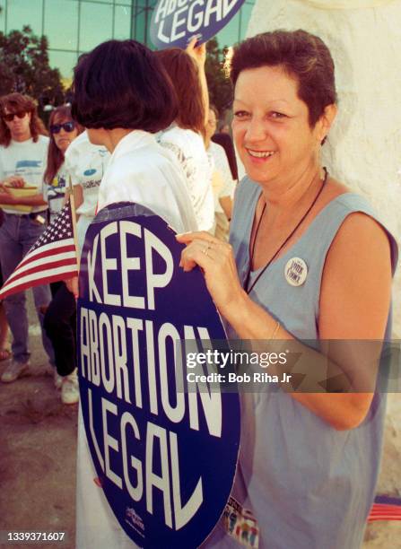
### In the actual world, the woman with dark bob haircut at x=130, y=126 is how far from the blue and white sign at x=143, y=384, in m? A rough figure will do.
~0.69 metres.

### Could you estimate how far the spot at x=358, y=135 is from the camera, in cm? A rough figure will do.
~205 centimetres.

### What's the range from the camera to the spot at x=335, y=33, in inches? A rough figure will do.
~79 inches.

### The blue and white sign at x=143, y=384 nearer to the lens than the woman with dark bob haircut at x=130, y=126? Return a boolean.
True

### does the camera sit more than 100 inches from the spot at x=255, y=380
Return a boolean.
False

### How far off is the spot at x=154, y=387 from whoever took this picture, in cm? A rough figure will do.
~175 centimetres.

